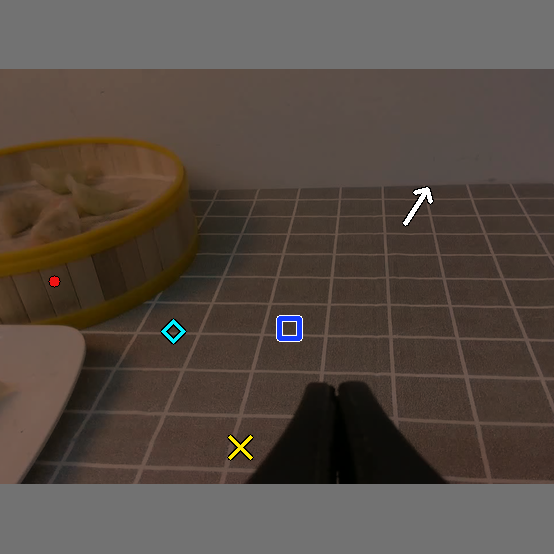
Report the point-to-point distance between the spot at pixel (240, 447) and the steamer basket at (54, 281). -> 16.6 cm
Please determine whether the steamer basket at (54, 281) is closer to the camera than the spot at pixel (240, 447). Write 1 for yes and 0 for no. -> 0
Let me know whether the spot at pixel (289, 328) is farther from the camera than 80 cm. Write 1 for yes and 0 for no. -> 0
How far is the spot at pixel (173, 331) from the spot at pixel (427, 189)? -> 31.6 cm
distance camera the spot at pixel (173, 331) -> 37.4 cm
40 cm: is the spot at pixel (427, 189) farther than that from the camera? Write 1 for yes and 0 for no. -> 1
